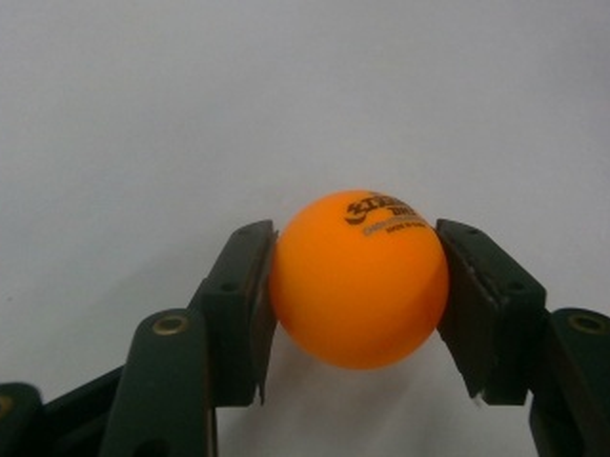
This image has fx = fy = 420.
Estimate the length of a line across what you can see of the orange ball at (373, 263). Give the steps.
Real size ≈ 3.3 cm
Opposite edges: (296, 341), (420, 217)
Size in the image = √((420 − 296)² + (341 − 217)²) = 175 px
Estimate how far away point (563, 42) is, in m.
0.226
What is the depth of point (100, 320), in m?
0.119
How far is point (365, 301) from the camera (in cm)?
6.7
